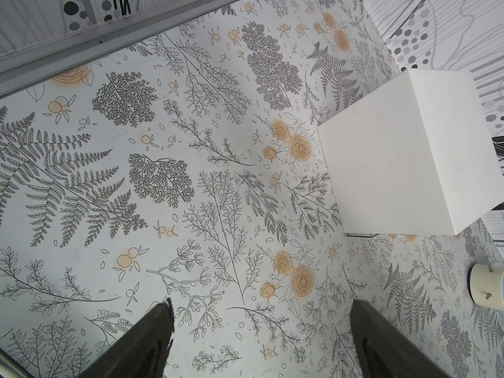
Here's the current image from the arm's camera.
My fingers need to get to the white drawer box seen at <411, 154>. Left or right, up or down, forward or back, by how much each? Shift 167 mm to the right, 16 mm up and 160 mm forward.
